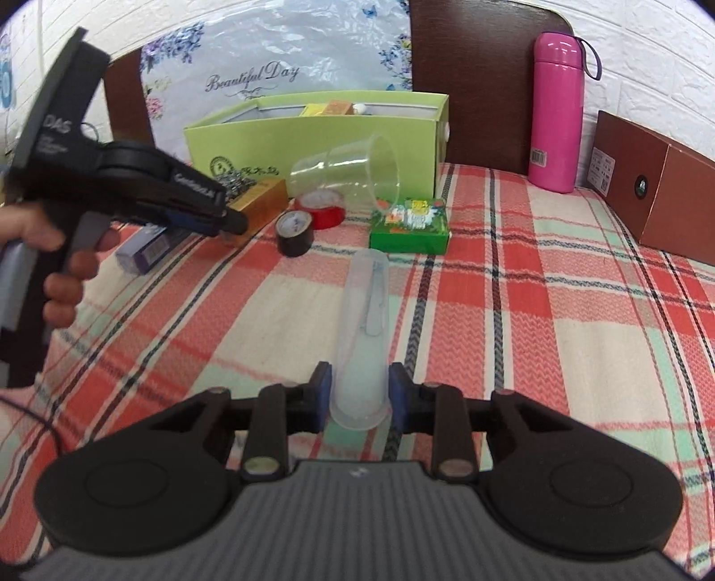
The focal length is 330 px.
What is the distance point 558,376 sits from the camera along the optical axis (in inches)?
6.37

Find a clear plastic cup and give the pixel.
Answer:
(353, 170)

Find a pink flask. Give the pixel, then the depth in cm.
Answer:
[557, 112], 28.3 cm

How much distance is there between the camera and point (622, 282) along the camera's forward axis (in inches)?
8.32

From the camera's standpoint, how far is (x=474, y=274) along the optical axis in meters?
0.232

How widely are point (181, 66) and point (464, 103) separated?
45.5 cm

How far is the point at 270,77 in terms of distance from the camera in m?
0.396

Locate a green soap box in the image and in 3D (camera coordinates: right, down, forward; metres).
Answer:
(411,224), at (0.040, -0.052, 0.253)

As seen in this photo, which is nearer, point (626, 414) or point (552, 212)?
point (626, 414)

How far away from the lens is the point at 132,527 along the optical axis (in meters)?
0.033

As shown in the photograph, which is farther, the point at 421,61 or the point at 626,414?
the point at 421,61

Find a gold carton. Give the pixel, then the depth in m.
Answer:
(262, 201), 0.282 m

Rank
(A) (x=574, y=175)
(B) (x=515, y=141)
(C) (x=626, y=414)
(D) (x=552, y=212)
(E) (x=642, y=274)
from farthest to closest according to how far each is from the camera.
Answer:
(B) (x=515, y=141)
(A) (x=574, y=175)
(D) (x=552, y=212)
(E) (x=642, y=274)
(C) (x=626, y=414)

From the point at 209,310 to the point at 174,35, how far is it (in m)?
0.514

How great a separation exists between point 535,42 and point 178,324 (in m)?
0.476

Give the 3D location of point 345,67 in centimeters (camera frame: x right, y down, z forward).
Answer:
(-2.0, -29.5, 36.7)

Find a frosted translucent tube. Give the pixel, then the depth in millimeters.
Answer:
(364, 331), 150 millimeters

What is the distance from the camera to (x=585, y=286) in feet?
0.699

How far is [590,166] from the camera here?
1.154 ft

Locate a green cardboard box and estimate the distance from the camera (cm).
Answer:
(277, 143), 29.1 cm

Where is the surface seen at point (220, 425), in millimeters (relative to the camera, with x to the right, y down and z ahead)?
(-36, 34, 75)

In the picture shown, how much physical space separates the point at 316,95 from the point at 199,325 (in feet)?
1.140

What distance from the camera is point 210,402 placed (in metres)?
0.080
